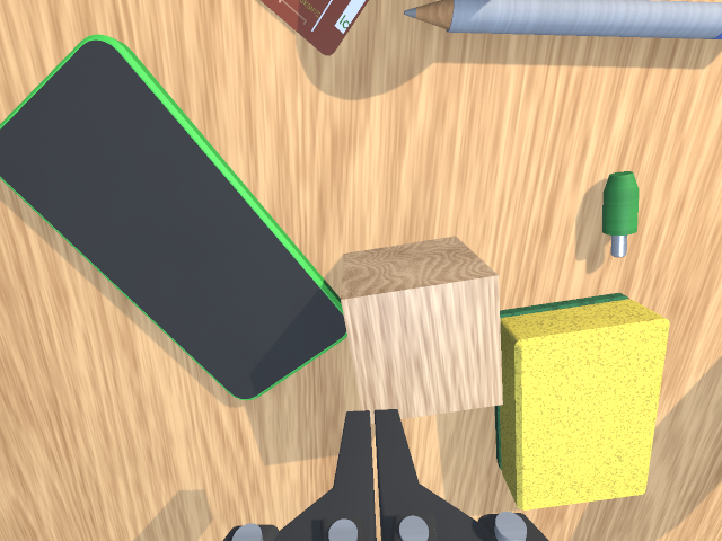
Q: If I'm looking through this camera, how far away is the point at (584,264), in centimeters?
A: Approximately 16 cm.
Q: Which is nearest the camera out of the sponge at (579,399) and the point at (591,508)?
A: The sponge at (579,399).
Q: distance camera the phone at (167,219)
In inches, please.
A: Approximately 6 in.
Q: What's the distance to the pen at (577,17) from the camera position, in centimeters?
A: Approximately 12 cm.
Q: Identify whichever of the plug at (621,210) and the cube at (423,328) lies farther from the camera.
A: The plug.
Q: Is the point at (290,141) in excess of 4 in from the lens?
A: Yes.
